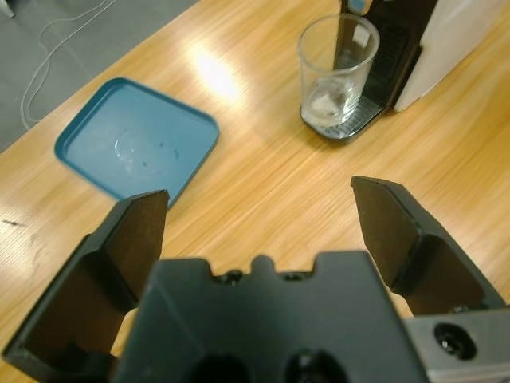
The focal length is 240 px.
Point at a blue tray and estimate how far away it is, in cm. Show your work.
Location: (135, 141)
Endpoints: (102, 189), (167, 96)
Apparent size = √((167 - 102)² + (189 - 96)²) = 113 px
True size ≈ 16.8 cm
Distance from the camera = focal length × true size / apparent size = 240 × 16.8 / 113 = 35.7 cm
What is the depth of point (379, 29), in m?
0.217
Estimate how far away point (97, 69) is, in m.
1.546
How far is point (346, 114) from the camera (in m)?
0.271
